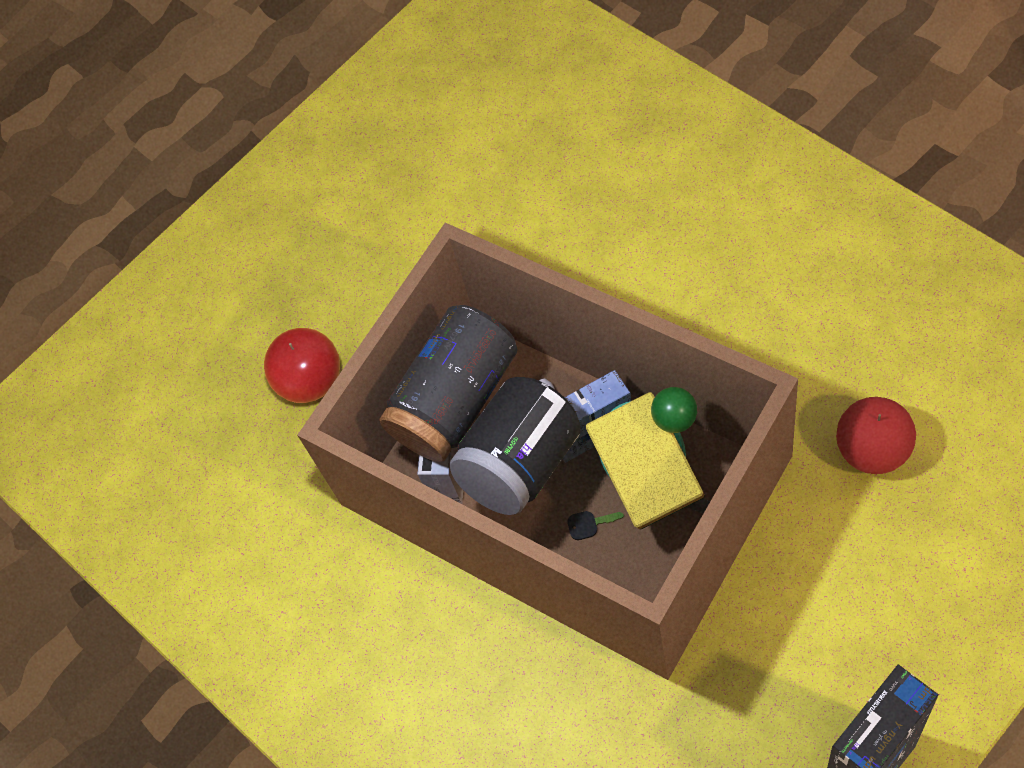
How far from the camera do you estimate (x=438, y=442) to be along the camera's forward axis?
4.486ft

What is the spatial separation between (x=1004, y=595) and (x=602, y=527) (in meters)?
0.384

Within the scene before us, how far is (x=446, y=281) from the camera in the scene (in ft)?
4.822

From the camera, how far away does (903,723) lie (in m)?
1.155

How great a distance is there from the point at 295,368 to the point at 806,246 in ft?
1.828

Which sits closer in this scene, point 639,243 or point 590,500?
point 590,500

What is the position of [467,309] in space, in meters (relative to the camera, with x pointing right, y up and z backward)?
(-0.042, 0.071, -1.398)

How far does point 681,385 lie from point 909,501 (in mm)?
248

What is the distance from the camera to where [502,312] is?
4.983 feet

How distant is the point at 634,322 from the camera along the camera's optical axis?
136.6cm

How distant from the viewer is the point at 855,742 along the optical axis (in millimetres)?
1153

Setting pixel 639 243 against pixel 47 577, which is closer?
pixel 639 243

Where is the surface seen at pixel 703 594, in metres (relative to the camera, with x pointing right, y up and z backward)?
(0.176, -0.194, -1.351)

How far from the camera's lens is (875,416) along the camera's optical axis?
54.93 inches

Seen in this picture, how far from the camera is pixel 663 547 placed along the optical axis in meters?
1.435

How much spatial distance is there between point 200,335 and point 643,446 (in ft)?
1.782

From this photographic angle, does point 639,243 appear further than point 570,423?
Yes

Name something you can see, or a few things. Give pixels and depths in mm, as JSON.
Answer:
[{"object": "ball", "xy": [674, 410], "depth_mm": 1337}, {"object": "jar", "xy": [515, 445], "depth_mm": 1329}]
